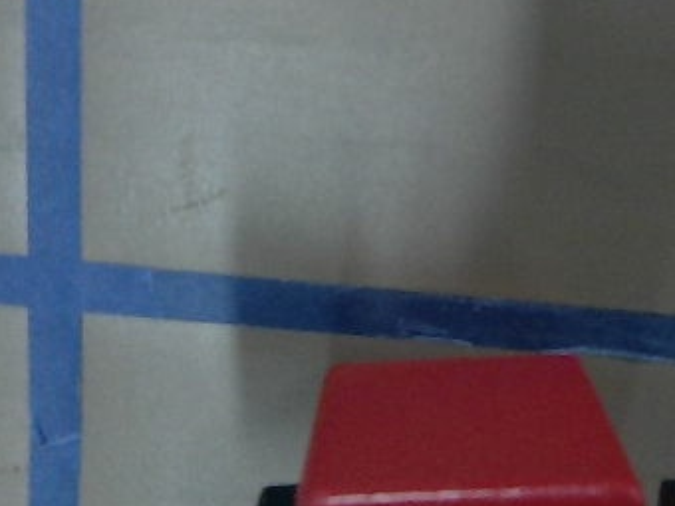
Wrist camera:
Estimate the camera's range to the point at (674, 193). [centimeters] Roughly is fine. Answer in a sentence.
The point at (674, 193) has a depth from the camera of 18 centimeters.
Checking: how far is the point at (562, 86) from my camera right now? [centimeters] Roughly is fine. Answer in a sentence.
The point at (562, 86) has a depth from the camera of 18 centimeters.
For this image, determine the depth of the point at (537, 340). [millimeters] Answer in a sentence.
The camera sees the point at (537, 340) at a depth of 195 millimeters.
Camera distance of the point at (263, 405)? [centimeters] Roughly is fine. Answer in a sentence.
Along the camera's viewing axis, the point at (263, 405) is 21 centimeters out.
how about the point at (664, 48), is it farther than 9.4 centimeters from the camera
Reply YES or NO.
YES
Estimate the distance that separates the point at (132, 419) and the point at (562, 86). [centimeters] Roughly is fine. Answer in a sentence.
The estimated distance from the point at (562, 86) to the point at (132, 419) is 12 centimeters.
